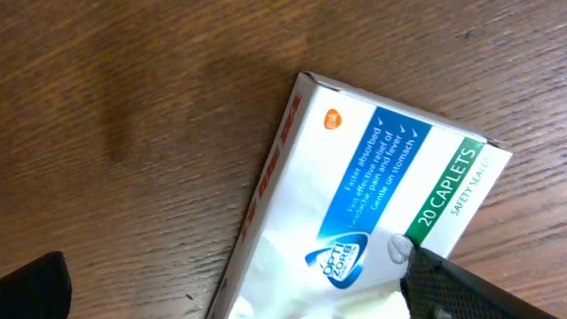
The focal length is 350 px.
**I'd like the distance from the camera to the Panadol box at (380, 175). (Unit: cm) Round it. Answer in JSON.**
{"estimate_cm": 9}

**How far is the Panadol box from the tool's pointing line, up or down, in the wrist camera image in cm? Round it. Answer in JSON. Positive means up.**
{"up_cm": 3}

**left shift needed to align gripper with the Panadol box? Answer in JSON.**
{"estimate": false}

